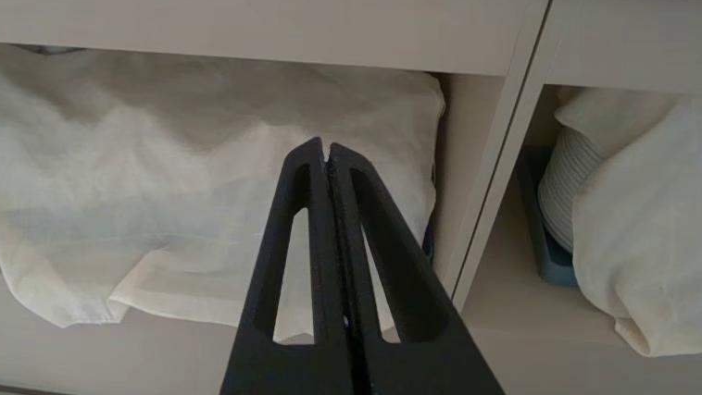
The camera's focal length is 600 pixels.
**Depth reading at the spot at (457,204)?**
0.709m

**is the spot at (248,224) nearer to camera compared to the spot at (597,16)
Write 1 for yes and 0 for no.**
0

**Find the distance between the spot at (248,224) and the spot at (679,372).**
0.606m

**Is the spot at (488,96) located more distant from the camera compared to the spot at (238,254)? Write 1 for yes and 0 for no.**
0

**Say the depth of the spot at (248,41).**
0.526m

